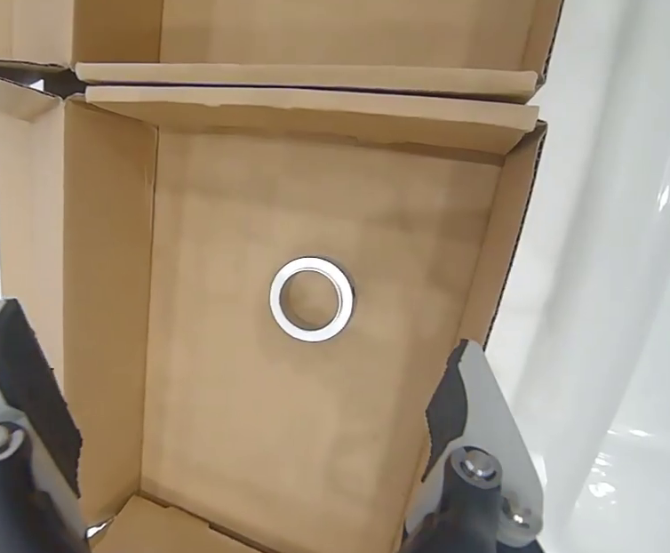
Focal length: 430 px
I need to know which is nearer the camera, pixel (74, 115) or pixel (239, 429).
pixel (74, 115)
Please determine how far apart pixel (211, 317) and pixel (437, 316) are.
14.2 cm
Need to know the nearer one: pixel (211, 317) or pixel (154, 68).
pixel (154, 68)
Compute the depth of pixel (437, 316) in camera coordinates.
24.7 cm
